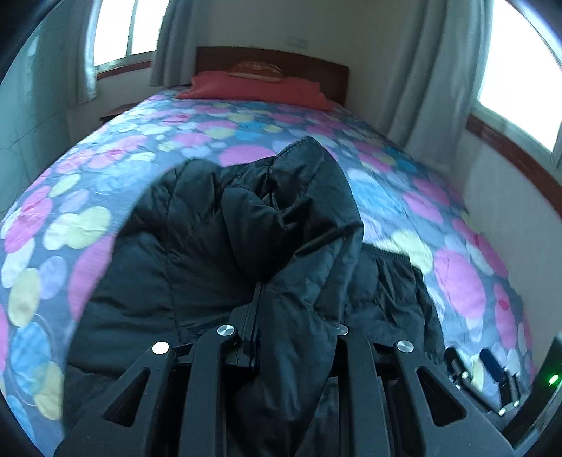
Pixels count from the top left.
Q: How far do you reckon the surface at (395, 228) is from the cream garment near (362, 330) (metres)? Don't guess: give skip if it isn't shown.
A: skip
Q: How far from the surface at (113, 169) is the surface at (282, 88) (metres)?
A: 1.137 meters.
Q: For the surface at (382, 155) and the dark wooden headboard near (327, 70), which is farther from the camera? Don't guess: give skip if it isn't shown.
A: The dark wooden headboard near (327, 70).
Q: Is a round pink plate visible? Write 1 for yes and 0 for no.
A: 0
